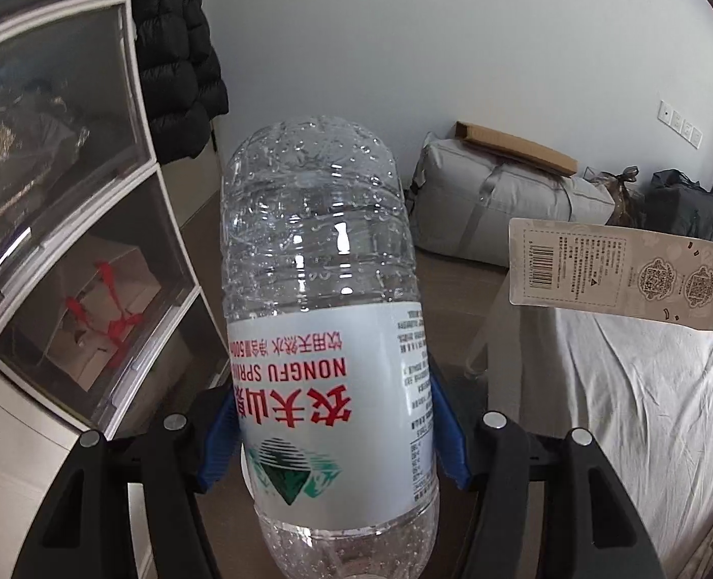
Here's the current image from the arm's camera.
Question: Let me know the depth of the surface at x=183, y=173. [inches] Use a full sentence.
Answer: From where the picture was taken, the surface at x=183, y=173 is about 42.4 in away.

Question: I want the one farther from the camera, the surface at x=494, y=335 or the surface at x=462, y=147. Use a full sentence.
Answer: Checking the surface at x=494, y=335 against the surface at x=462, y=147, the farther from the camera turns out to be the surface at x=462, y=147.

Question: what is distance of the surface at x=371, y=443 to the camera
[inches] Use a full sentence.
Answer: Seen from the camera, the surface at x=371, y=443 lies at a depth of 2.7 in.

